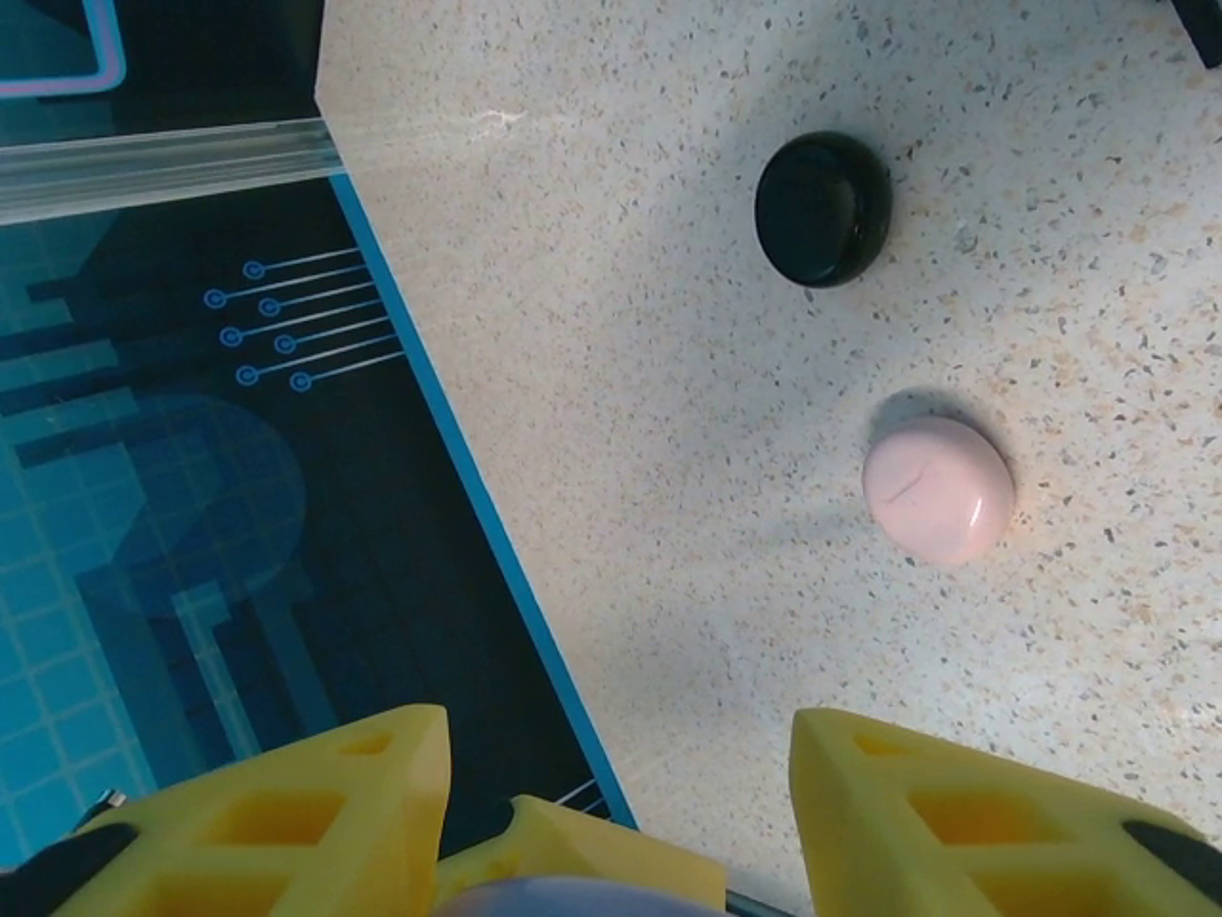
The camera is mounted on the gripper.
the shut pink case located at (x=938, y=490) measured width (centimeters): 4.7
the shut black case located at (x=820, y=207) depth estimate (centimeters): 23.5
